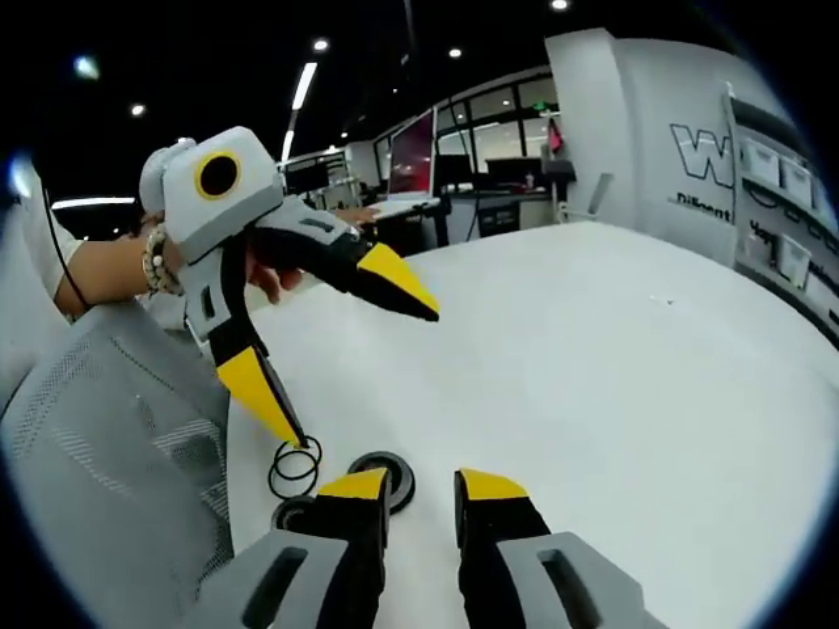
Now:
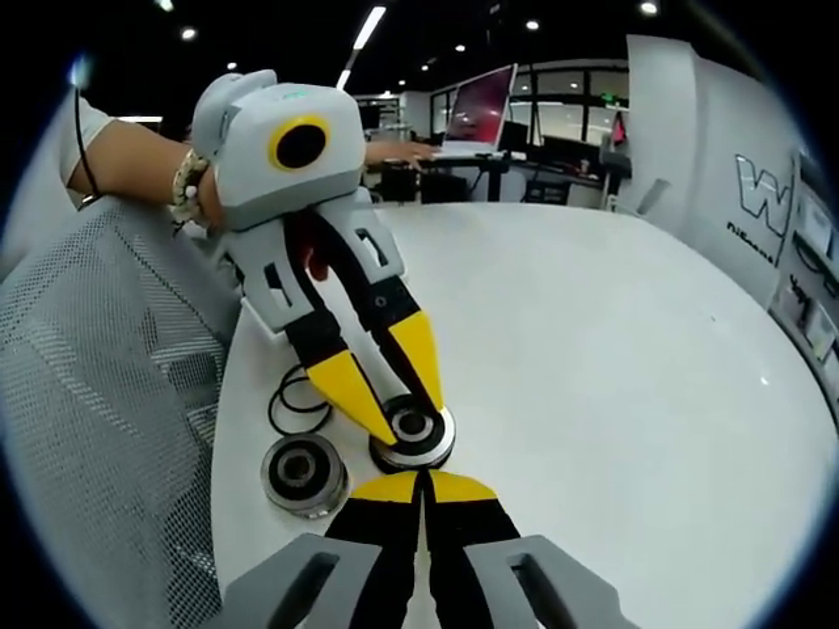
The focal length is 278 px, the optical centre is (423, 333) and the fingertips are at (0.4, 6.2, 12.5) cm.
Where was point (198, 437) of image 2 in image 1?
[215, 513]
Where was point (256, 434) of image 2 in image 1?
[261, 501]
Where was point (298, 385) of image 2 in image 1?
[288, 458]
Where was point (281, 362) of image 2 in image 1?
[271, 440]
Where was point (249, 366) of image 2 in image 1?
[245, 444]
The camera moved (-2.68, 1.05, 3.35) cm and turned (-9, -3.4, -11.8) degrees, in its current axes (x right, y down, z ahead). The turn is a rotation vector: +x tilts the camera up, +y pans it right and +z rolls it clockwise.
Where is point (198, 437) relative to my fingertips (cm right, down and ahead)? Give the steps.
Match in image 1: (215, 513)
Lens distortion: too large to triangulate
Estimated depth ≈ 14.2 cm
Right of the camera ≈ -16.3 cm
Down from the camera ≈ 7.5 cm
Offset = (right, down, depth) - fingertips = (-16.3, 7.5, 14.2) - (0.4, 6.2, 12.5) = (-16.7, 1.3, 1.7) cm
Would closing now pinch that exact spot? no
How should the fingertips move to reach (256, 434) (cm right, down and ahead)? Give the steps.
Match in image 1: (261, 501)
Lens distortion: too large to triangulate
Estimated depth ≈ 13.7 cm
Right of the camera ≈ -10.0 cm
Down from the camera ≈ 6.1 cm
Offset = (right, down, depth) - fingertips = (-10.0, 6.1, 13.7) - (0.4, 6.2, 12.5) = (-10.4, -0.1, 1.2) cm
Would closing now pinch that exact spot? no
